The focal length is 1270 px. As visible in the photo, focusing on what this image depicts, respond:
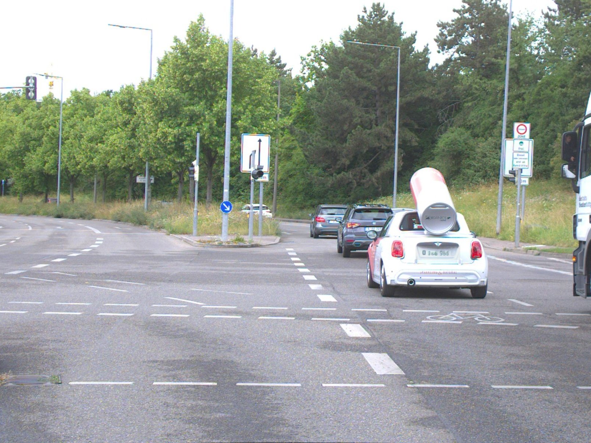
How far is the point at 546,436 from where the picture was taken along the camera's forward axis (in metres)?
8.32

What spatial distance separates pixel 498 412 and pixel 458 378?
5.49ft

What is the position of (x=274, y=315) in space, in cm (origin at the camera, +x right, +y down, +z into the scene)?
(-27, 124, 1683)

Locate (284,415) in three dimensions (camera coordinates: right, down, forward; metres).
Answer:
(-0.07, 1.34, 8.82)

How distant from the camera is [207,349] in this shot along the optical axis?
497 inches

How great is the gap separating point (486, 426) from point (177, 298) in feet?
37.3

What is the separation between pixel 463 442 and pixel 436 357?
427 centimetres

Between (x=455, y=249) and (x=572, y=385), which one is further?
(x=455, y=249)

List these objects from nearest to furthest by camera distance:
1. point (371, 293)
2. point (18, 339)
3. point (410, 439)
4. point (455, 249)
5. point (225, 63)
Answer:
point (410, 439) → point (18, 339) → point (455, 249) → point (371, 293) → point (225, 63)

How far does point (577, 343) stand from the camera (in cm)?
1376

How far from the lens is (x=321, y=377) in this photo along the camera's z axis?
1080 centimetres

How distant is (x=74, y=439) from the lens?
8021 millimetres

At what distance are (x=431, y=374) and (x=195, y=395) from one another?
244 cm

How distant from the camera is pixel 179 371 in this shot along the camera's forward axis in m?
11.1

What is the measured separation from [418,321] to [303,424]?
308 inches

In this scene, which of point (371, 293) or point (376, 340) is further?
point (371, 293)

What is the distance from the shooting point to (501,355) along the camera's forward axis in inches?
494

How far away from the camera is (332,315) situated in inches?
665

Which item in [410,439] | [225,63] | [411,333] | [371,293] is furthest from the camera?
[225,63]

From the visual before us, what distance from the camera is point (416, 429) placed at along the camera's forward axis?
27.9 feet

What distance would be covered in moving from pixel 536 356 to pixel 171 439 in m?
5.53

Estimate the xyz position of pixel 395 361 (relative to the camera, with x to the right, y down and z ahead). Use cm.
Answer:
(94, 131, 1193)

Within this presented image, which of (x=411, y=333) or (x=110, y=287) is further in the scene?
(x=110, y=287)
